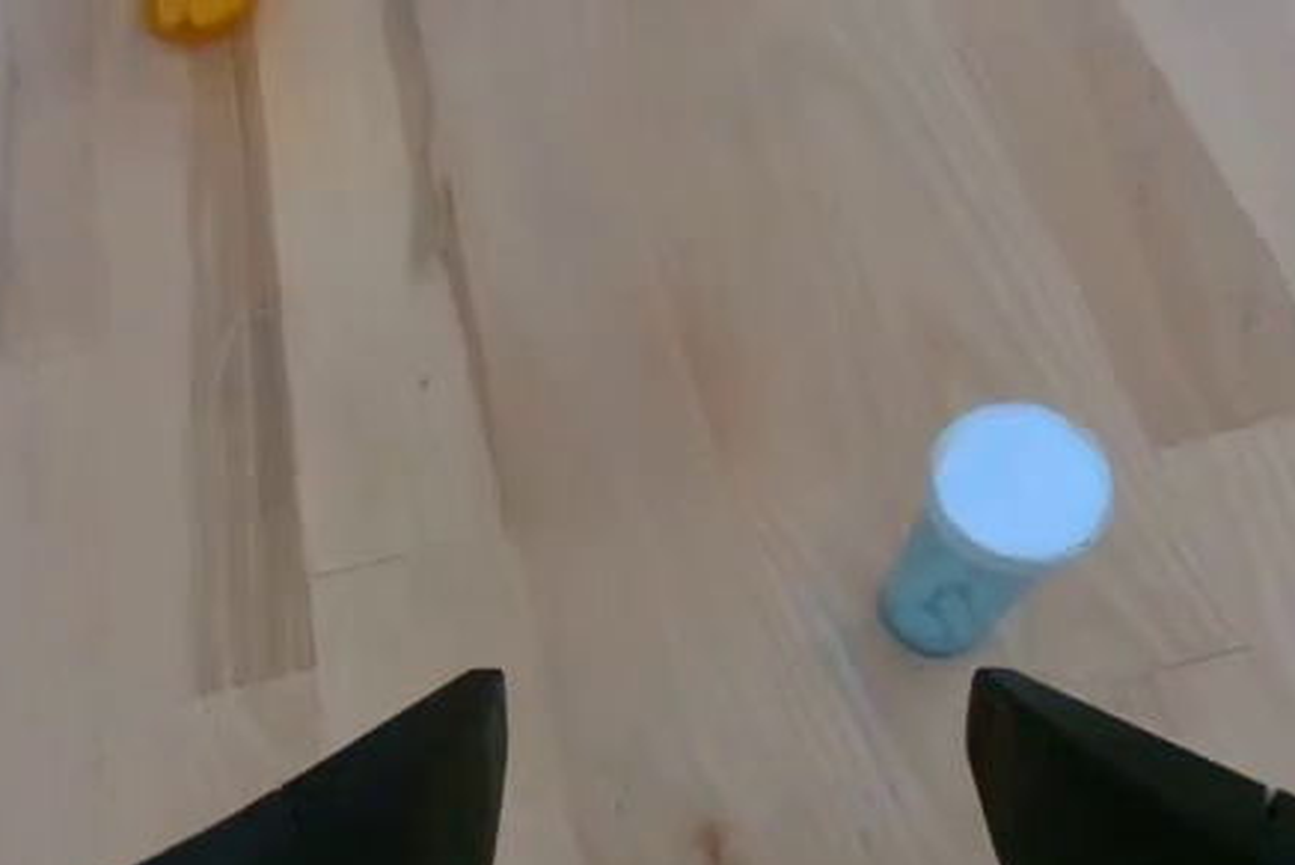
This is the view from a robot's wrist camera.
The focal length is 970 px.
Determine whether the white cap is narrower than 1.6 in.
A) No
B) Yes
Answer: B)
